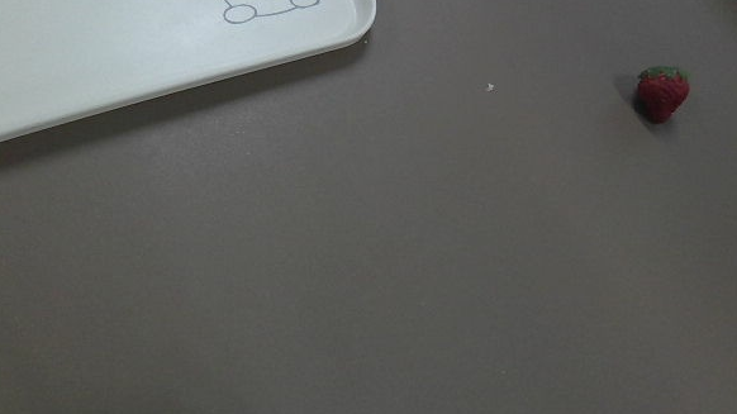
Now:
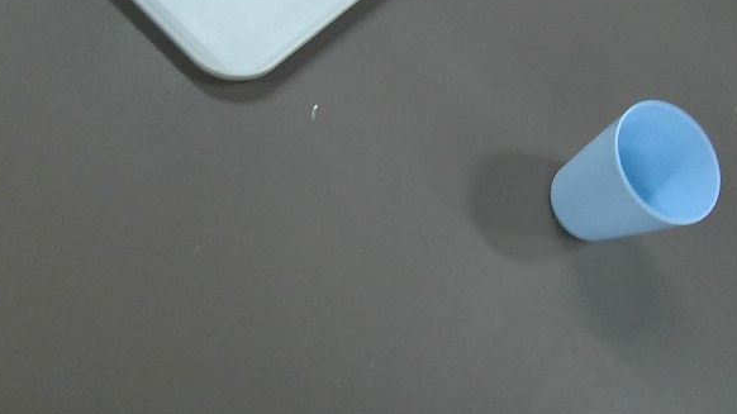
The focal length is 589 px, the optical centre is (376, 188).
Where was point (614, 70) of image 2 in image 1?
[469, 335]
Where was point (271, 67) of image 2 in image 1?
out of view
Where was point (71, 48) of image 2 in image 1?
out of view
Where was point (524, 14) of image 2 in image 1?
[349, 211]
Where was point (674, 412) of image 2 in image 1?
out of view
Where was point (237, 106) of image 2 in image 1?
out of view
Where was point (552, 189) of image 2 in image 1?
out of view
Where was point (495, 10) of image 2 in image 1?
[301, 194]
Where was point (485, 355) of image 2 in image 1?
out of view
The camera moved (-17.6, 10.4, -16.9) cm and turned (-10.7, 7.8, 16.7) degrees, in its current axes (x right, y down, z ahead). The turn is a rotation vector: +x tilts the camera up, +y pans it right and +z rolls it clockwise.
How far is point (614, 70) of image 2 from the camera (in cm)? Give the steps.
Match in image 1: (469, 335)
Lens distortion: small
Without the rotation = (469, 335) rotated by (10.7, -7.8, -16.7) degrees = (409, 202)
Disparity in x = 409 - 614 = -205 px
Pixels from centre = 409 - 376 = 33 px
Depth = (focal length * move right - pixels from centre * move ahead) / disparity = (589 * (-17.6) - 33 * (-16.9)) / (-205) = (-10366.4 - (-557.7)) / (-205) = -9808.7 / (-205) = 47.8 cm
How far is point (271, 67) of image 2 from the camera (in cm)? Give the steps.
Match in image 1: out of view, so can't triangulate
Depth ≈ 37.0 cm
